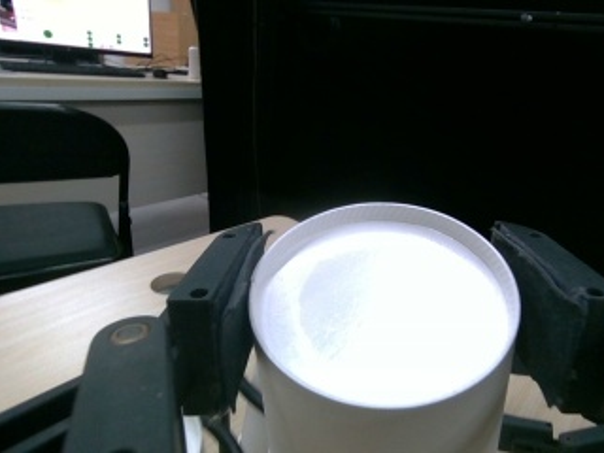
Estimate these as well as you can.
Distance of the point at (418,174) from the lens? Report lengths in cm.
115 centimeters
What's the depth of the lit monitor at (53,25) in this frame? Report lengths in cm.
153 centimeters
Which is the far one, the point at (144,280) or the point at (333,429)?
The point at (144,280)
